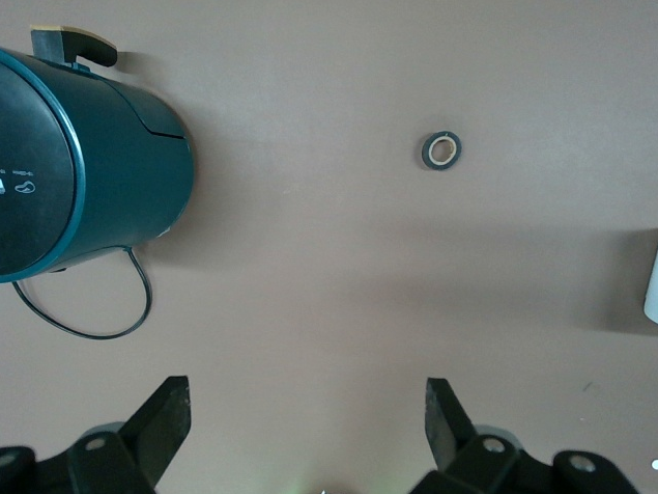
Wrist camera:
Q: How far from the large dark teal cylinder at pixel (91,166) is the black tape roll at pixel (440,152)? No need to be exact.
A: In the real scene, the black tape roll at pixel (440,152) and the large dark teal cylinder at pixel (91,166) are separated by 0.44 m, point to point.
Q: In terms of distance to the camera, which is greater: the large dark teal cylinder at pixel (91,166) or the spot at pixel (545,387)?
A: Looking at the large dark teal cylinder at pixel (91,166) and the spot at pixel (545,387), the one further back is the spot at pixel (545,387).
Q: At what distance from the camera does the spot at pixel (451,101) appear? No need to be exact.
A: The distance between the lens and the spot at pixel (451,101) is 0.56 m.
